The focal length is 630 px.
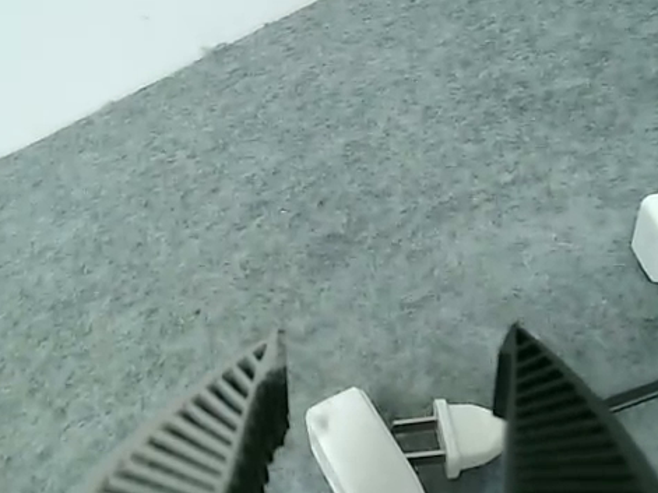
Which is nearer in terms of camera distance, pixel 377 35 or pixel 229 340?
pixel 229 340

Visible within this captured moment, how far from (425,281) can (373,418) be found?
79 millimetres

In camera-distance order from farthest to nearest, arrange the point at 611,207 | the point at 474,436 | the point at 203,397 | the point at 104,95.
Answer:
the point at 104,95 > the point at 611,207 > the point at 474,436 > the point at 203,397

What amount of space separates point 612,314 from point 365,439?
0.338 ft

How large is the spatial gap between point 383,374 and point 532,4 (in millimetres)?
255

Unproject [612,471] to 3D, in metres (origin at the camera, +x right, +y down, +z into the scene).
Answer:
(0.038, 0.030, 0.083)

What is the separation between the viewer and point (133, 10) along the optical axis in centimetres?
41.2

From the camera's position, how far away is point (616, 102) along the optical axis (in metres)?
0.30

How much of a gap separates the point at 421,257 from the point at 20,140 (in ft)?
1.00

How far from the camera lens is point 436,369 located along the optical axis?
0.760ft

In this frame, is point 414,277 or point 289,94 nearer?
point 414,277

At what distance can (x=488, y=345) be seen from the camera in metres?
0.23

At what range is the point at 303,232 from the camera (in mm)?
300

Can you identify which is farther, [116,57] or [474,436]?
[116,57]

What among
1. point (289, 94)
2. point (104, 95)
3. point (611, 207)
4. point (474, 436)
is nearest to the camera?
point (474, 436)

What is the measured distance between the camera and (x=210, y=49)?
44.5 centimetres

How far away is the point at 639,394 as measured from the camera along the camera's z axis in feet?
0.67

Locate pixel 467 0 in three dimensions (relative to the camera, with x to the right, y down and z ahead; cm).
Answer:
(8.8, -15.6, 39.5)

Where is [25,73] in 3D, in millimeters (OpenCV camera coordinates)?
(-192, -110, 409)

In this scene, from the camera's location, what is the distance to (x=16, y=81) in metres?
0.41

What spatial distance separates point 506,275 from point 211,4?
0.29m

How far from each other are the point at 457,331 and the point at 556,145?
0.11 meters

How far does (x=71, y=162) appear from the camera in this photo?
403mm
